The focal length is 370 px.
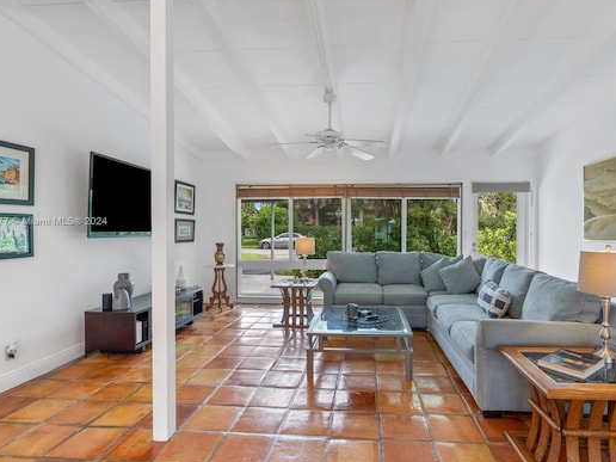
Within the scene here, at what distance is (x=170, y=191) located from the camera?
2294 millimetres

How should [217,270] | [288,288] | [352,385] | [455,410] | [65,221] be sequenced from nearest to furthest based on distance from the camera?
1. [455,410]
2. [352,385]
3. [65,221]
4. [288,288]
5. [217,270]

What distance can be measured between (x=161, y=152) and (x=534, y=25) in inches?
116

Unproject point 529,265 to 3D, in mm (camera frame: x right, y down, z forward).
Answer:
(3565, 556, 5633)

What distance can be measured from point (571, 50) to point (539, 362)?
2.77 m

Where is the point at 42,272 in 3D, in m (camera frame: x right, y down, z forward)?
(-2.28, 0.36, 3.37)

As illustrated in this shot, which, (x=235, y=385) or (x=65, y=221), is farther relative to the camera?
(x=65, y=221)

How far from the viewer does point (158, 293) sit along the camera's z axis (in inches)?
89.1

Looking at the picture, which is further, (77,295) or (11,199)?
(77,295)

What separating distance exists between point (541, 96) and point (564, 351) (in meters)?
3.02

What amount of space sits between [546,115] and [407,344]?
347 cm

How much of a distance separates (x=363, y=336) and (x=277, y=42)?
102 inches

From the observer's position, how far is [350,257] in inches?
207

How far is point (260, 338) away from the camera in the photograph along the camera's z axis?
4.24 metres

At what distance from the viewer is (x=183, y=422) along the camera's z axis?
249cm

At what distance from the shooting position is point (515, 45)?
296 cm

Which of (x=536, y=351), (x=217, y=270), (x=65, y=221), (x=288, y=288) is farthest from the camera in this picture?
(x=217, y=270)

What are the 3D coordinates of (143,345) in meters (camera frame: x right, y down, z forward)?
(-1.64, 1.15, 3.87)

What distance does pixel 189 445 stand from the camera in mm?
2223

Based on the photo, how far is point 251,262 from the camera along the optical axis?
6.29m

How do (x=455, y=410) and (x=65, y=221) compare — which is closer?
(x=455, y=410)

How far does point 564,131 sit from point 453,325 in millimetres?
3429

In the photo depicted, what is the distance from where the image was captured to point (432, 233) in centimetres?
589
